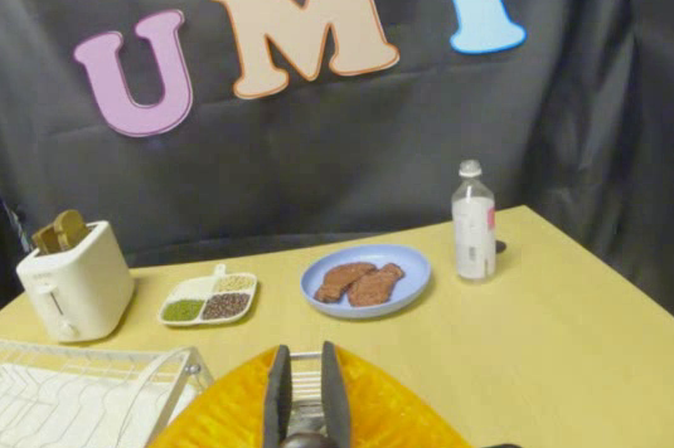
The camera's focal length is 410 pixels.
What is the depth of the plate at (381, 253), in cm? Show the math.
Real size ≈ 20.2 cm
Edge pixels: (302, 289), (429, 274)
Size in pixels = √((429 - 302)² + (289 - 274)²) = 128 px
Depth = focal length · real size / size in pixels = 410 · 20.2 / 128 = 64.7 cm
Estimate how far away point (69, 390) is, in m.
0.43
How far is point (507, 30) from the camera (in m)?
0.76
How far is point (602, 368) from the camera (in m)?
0.32
